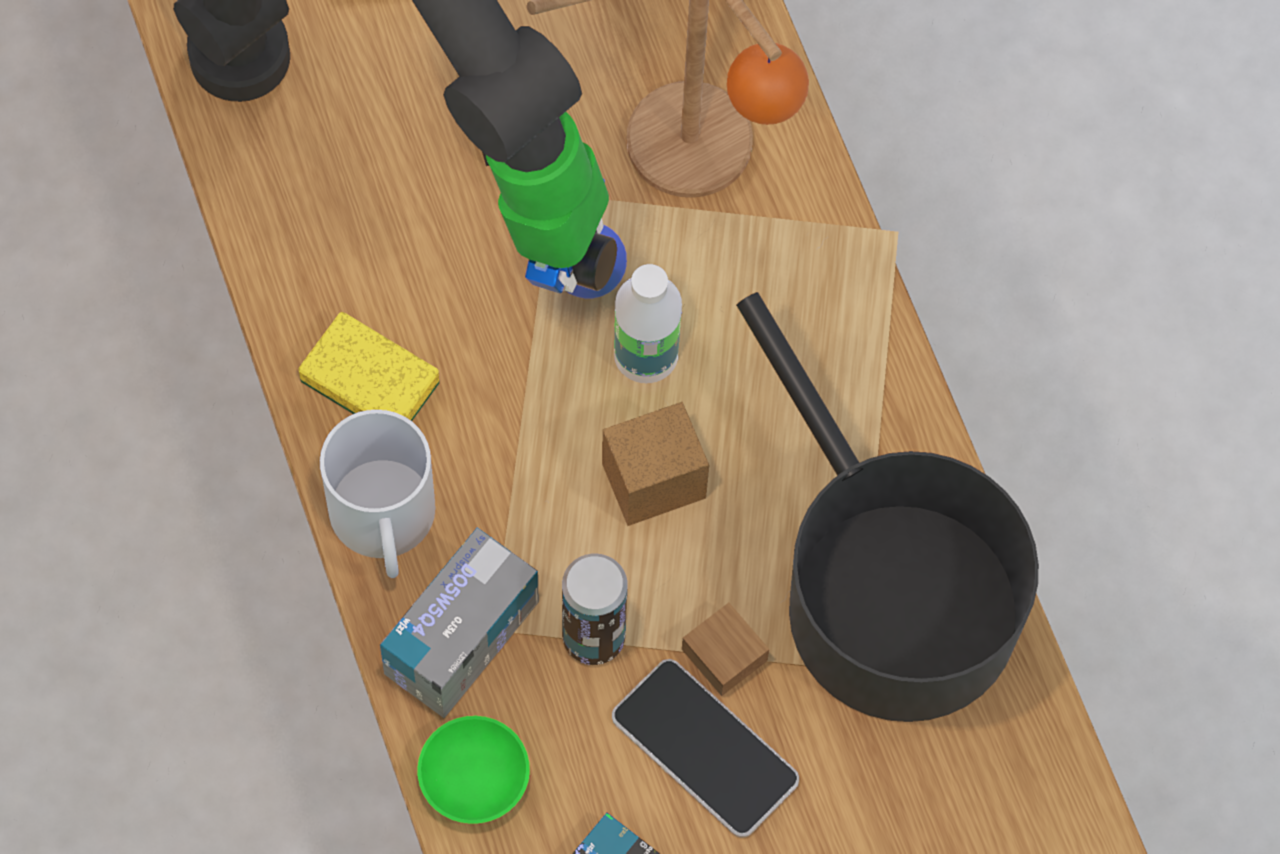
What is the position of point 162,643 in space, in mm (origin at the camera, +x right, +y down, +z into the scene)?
(-500, 227, 3631)

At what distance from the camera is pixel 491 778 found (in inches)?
112.65

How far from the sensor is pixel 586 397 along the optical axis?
299.4 centimetres

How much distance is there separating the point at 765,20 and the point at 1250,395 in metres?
0.89

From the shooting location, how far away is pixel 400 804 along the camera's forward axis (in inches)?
140.54

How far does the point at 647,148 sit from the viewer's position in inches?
121.04

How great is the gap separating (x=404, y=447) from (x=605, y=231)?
259mm

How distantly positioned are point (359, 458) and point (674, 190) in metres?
0.38

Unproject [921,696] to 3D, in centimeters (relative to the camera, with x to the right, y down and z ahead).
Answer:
(22.9, 21.9, 281.9)

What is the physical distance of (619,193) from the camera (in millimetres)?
3073

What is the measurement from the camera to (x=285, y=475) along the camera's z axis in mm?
3706

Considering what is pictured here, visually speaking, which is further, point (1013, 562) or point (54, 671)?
point (54, 671)

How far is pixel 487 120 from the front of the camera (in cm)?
248.7

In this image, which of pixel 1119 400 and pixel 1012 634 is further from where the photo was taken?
pixel 1119 400

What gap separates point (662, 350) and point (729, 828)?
410mm

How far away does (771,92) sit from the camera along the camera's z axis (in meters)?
2.77

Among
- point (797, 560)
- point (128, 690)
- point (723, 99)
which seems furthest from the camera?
point (128, 690)
